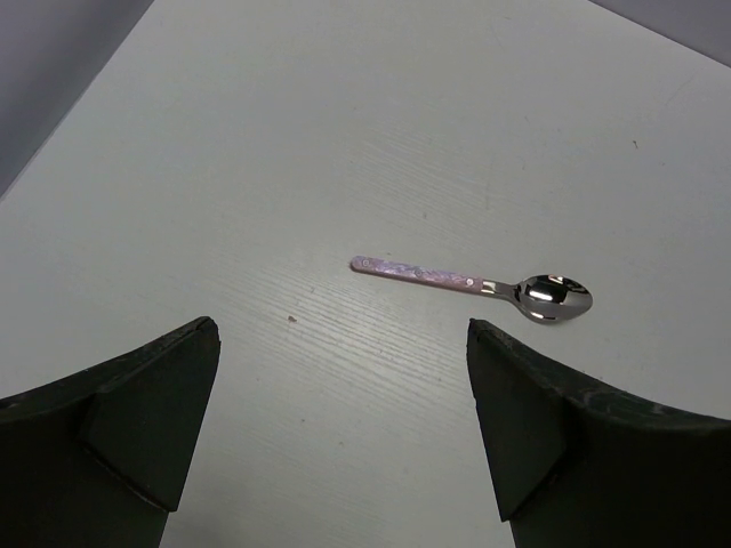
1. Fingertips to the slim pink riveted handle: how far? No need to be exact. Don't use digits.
Two hundred thirty-eight millimetres
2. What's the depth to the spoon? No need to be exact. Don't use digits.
Three hundred eighty-one millimetres
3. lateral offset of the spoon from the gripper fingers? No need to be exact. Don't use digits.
One hundred sixty-nine millimetres to the right
